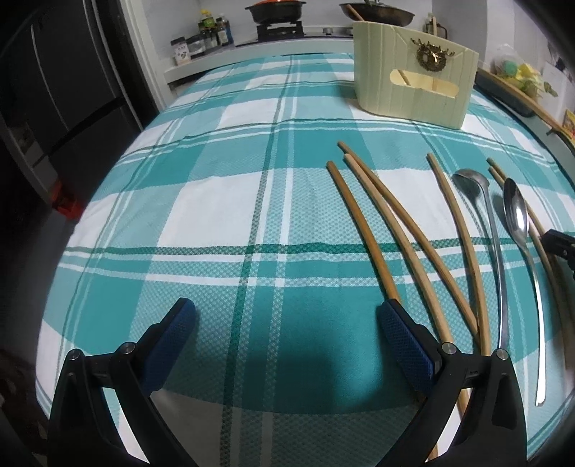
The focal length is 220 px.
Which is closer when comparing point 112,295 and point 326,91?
point 112,295

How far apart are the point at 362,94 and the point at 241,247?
24.4 cm

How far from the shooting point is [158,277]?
0.14m

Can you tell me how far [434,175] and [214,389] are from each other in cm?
23.0

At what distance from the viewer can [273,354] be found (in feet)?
0.34

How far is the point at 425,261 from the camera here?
120 millimetres

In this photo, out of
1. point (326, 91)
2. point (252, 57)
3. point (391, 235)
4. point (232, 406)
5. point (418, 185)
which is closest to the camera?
point (232, 406)

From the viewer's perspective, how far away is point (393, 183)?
0.527 ft

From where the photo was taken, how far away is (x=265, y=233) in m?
0.15

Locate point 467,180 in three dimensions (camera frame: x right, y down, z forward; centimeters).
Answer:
(16.8, -5.3, 14.8)

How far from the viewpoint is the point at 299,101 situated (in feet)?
0.89

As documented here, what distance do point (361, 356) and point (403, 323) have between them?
29mm

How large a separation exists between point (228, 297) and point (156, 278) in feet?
0.20

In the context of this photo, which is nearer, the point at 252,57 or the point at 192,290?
the point at 192,290

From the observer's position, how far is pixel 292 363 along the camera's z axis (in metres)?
0.10

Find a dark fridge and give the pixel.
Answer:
(54, 89)

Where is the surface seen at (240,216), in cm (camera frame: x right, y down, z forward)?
(-3.3, -1.6, 15.9)

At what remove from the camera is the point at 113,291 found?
0.13 meters
